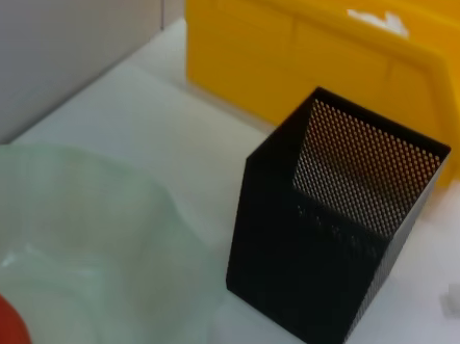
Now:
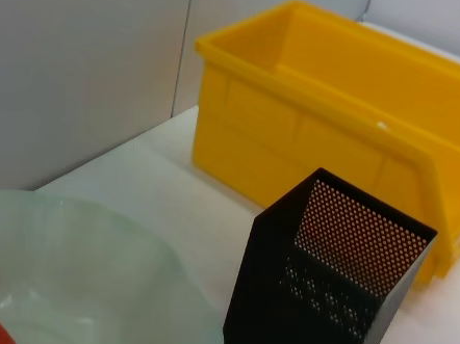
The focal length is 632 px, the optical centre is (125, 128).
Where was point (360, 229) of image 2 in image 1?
[366, 148]
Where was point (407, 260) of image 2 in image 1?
[419, 178]
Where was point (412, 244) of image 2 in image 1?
[424, 162]
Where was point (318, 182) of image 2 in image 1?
[317, 102]
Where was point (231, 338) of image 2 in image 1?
[238, 273]
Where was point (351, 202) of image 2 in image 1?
[354, 121]
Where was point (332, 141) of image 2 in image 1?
[332, 48]
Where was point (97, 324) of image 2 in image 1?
[99, 273]
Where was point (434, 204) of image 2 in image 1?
[448, 108]
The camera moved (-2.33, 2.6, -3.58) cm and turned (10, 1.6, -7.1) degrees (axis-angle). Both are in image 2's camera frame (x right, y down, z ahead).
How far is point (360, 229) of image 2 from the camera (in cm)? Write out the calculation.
In image 1: (366, 148)
Lens distortion: small
Corrected for the turn = (366, 148) rotated by (-10, -1.6, 7.1) degrees = (340, 288)
Shift in y = 288 − 229 = 59 px
Pixels from centre = 288 − 128 = 160 px
Depth = (focal length × move down − pixels from centre × move ahead) / shift = (632 × 2.6 − 160 × (-3.58)) / 59 = (1643.2 − (-572.8)) / 59 = 2216 / 59 = 37.6 cm
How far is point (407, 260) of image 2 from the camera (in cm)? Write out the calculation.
In image 1: (419, 178)
Lens distortion: small
Corrected for the turn = (419, 178) rotated by (-10, -1.6, 7.1) degrees = (392, 326)
Shift in y = 326 − 260 = 66 px
Pixels from centre = 326 − 128 = 198 px
Depth = (focal length × move down − pixels from centre × move ahead) / shift = (632 × 2.6 − 198 × (-3.58)) / 66 = (1643.2 − (-708.84)) / 66 = 2352.04 / 66 = 35.6 cm
